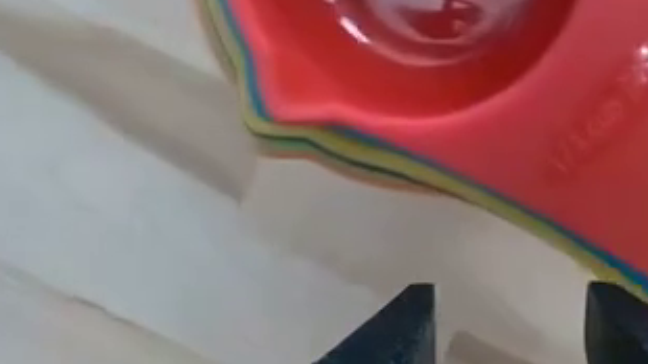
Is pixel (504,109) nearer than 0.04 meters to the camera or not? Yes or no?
No
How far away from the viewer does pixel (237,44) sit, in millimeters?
120 millimeters
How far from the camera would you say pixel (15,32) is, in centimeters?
21.4 centimeters
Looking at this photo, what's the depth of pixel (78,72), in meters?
0.211 meters
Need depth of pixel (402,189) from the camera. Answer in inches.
7.3 inches
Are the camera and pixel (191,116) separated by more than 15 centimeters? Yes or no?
Yes
